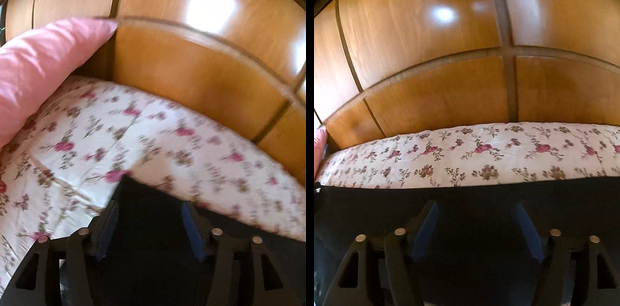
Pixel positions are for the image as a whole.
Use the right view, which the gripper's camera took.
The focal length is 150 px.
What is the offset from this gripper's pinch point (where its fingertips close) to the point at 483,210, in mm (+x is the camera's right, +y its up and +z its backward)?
(10, -23, -40)

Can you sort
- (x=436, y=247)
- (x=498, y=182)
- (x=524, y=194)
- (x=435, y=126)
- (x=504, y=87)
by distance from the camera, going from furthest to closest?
(x=435, y=126), (x=504, y=87), (x=498, y=182), (x=524, y=194), (x=436, y=247)

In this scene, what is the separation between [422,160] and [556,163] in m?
0.254

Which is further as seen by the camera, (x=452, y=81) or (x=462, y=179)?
(x=452, y=81)

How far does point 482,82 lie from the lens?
0.835 ft

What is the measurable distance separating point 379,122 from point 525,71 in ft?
1.267

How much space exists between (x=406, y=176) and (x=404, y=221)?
10.9 centimetres

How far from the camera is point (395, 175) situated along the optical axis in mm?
277

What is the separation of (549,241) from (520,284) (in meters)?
0.087

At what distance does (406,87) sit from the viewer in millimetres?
280

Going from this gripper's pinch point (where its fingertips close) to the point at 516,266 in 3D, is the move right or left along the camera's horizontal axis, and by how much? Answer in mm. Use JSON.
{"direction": "right", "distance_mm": 39}

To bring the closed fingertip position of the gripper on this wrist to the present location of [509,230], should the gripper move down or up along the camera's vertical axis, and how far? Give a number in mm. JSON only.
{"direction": "down", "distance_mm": 40}

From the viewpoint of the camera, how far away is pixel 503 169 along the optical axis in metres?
0.227

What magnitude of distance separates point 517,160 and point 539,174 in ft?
0.149

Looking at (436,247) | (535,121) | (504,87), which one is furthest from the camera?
(535,121)

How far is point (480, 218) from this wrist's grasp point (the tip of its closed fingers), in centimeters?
4.5

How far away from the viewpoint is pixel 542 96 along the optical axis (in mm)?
247

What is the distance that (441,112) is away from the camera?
0.316 metres

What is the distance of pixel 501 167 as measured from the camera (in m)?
0.230

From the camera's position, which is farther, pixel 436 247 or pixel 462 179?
pixel 462 179

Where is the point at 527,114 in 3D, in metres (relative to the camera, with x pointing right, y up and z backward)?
(0.128, 0.084, -0.285)

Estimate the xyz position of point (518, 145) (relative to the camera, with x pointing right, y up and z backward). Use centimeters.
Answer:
(9.4, 1.5, -25.6)

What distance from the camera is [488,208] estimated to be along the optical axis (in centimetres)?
16.5

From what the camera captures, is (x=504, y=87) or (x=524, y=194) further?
(x=504, y=87)

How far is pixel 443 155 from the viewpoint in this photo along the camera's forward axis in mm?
283

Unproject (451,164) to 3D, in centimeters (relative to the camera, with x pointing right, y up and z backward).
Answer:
(-2.7, -2.1, -25.9)
